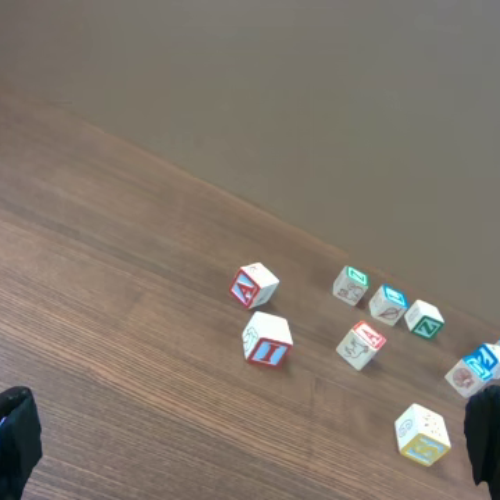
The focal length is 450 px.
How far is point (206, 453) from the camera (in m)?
0.278
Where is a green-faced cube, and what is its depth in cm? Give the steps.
Location: (424, 320)
Edge pixels: (410, 309), (438, 330)
Size in the image = √((438 - 410)² + (330 - 309)²) = 35 px
Physical size ≈ 3.9 cm
Distance from the camera = focal length · physical size / size in the image = 450 · 3.9 / 35 = 50.1 cm
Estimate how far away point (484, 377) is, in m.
0.462
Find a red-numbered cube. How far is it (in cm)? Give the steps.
Location: (254, 284)
Edge pixels: (239, 301), (267, 270)
Size in the image = √((267 - 239)² + (301 - 270)²) = 42 px
Physical size ≈ 3.9 cm
Distance from the camera = focal length · physical size / size in the image = 450 · 3.9 / 42 = 41.8 cm
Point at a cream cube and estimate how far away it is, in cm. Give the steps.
Location: (421, 432)
Edge pixels: (402, 455), (440, 416)
Size in the image = √((440 - 402)² + (455 - 416)²) = 54 px
Physical size ≈ 4.4 cm
Distance from the camera = focal length · physical size / size in the image = 450 · 4.4 / 54 = 36.7 cm
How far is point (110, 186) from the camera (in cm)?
49.3
